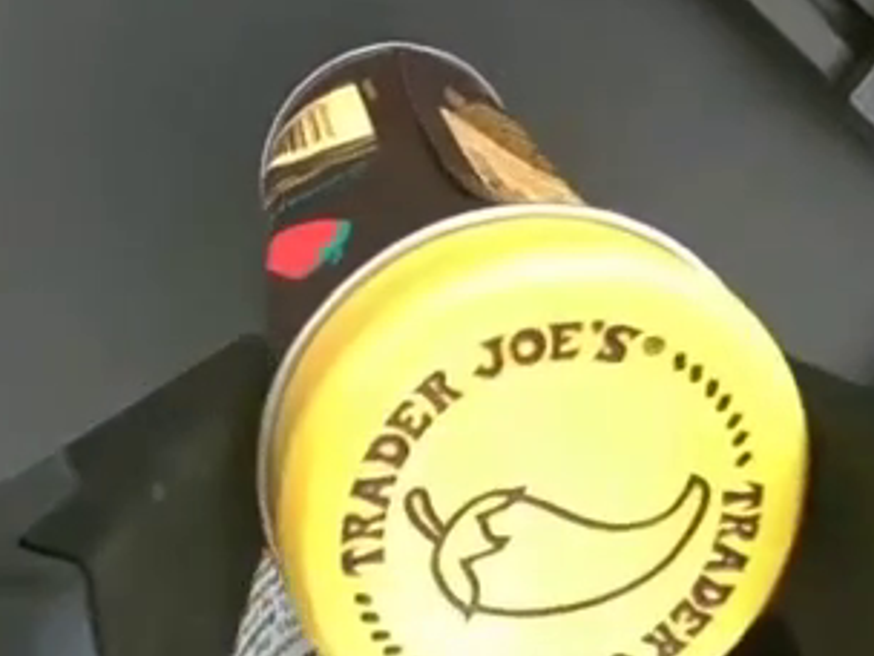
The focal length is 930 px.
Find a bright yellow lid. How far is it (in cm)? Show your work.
Position in the image: (533, 441)
Edge pixels: (268, 474), (806, 462)
Span in the image = sqrt((806 - 268)**2 + (474 - 462)**2) = 538 px
True span ~ 4.9 cm
Depth = focal length * true span / span in the image = 930 * 4.9 / 538 = 8.5 cm
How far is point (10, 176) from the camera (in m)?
0.168
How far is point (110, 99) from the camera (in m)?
0.166
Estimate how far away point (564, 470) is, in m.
0.084
